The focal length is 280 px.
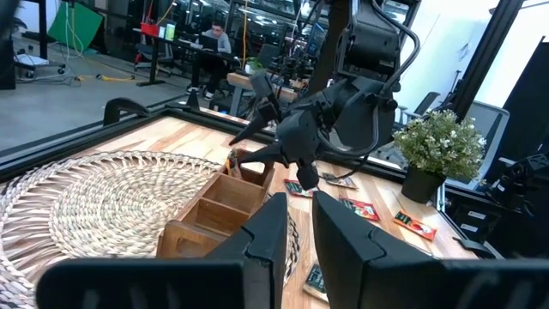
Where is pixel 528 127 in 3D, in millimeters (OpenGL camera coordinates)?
(2111, 250, -2299)

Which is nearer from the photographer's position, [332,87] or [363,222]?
[363,222]

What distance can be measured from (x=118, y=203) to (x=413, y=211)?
1.877 feet

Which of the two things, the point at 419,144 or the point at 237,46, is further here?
the point at 237,46

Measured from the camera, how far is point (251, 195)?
39.9 centimetres

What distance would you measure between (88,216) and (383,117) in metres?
0.358

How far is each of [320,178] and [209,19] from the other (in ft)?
13.543

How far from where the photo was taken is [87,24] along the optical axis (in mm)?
3484

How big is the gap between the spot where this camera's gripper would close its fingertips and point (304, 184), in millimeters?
304

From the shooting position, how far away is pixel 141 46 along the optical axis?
14.673ft

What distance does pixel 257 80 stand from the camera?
369 mm

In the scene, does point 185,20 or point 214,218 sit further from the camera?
point 185,20

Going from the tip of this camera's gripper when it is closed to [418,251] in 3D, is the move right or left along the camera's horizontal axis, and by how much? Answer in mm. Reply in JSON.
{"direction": "right", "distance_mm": 22}

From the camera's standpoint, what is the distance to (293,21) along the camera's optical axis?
417.8 centimetres

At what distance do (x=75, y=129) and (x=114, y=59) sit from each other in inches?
115.55

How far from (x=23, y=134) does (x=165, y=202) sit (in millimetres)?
2723

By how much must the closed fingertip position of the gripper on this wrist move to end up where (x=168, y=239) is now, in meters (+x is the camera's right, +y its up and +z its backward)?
(-0.108, -0.055, -0.143)

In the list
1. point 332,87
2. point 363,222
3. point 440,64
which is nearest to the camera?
point 363,222

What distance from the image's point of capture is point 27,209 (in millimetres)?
310

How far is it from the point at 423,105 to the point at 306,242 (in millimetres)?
4887

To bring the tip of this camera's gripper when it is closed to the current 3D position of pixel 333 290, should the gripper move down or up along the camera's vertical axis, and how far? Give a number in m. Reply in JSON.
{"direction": "down", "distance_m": 0.020}

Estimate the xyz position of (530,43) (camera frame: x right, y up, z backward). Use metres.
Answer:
(2.538, 1.137, -2.750)

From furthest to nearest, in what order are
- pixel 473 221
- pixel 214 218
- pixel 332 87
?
pixel 473 221 → pixel 332 87 → pixel 214 218

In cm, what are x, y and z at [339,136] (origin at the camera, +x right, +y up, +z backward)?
(7.1, 2.3, -31.2)

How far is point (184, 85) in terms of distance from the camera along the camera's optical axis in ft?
16.081

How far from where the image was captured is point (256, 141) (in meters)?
0.778

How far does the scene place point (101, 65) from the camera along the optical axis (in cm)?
474.3
